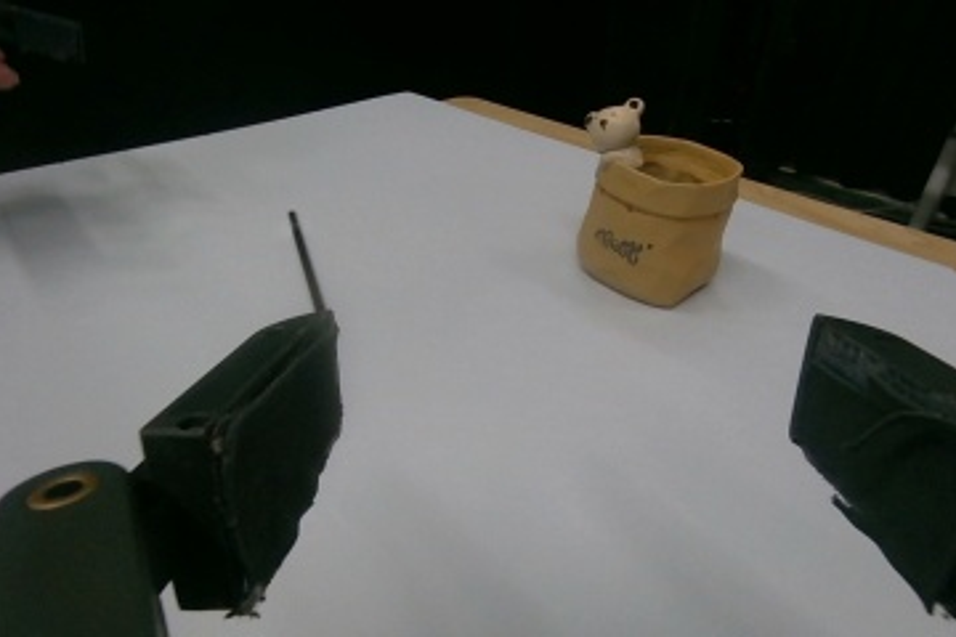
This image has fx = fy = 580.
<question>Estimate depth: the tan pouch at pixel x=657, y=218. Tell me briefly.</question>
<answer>From the viewpoint of this photo, the tan pouch at pixel x=657, y=218 is 30.7 cm away.</answer>
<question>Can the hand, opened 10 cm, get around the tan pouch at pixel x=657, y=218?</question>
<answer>yes</answer>
